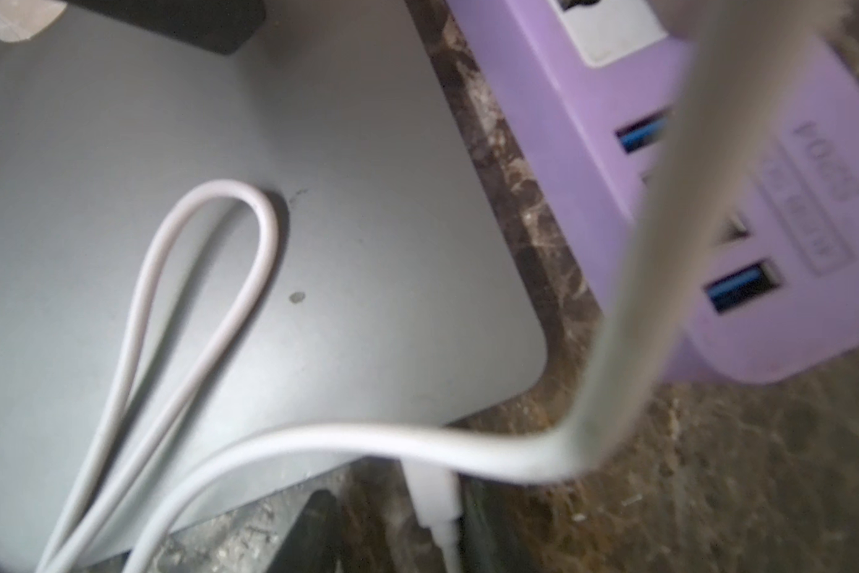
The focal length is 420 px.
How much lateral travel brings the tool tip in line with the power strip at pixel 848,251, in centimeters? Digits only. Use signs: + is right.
+7.7

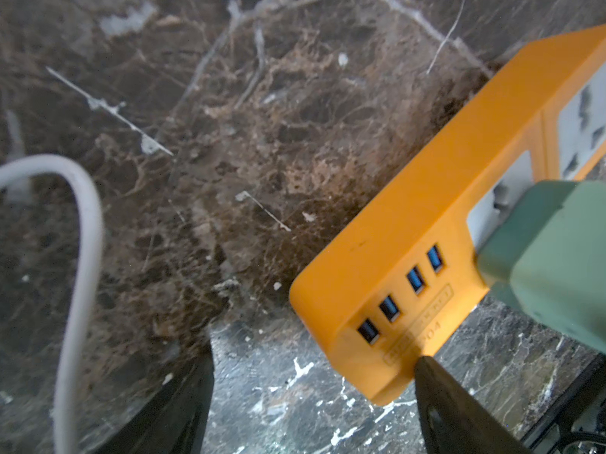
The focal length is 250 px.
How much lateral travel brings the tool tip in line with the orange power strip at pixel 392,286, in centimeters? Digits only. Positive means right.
+2.6

